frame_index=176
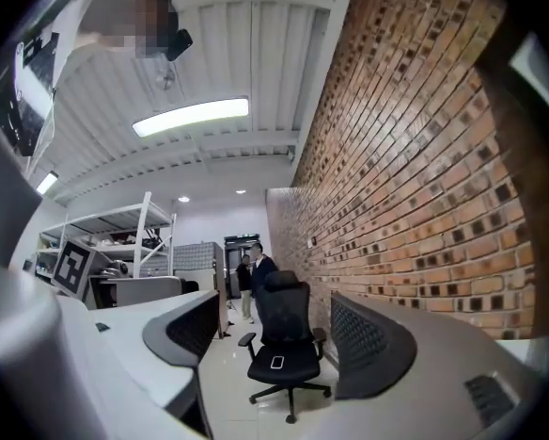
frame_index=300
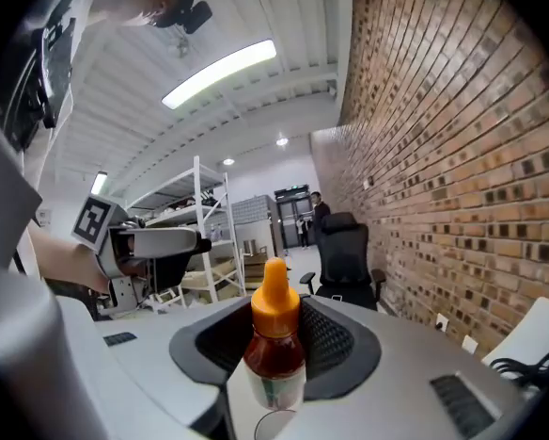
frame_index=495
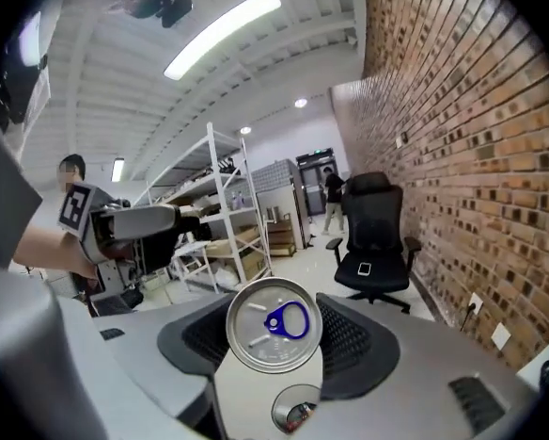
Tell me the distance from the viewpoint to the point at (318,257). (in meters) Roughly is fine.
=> 2.3 meters
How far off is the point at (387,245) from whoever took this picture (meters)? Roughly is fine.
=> 1.0 meters
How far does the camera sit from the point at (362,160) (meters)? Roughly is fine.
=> 2.8 meters
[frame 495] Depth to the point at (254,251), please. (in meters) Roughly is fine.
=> 1.7 meters
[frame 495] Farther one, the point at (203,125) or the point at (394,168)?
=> The point at (203,125)
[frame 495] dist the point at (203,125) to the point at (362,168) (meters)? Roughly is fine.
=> 3.5 meters
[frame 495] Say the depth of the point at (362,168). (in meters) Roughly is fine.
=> 3.0 meters
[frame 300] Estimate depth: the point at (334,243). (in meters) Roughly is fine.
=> 1.3 meters
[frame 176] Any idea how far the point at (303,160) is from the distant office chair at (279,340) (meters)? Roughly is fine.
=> 2.0 meters
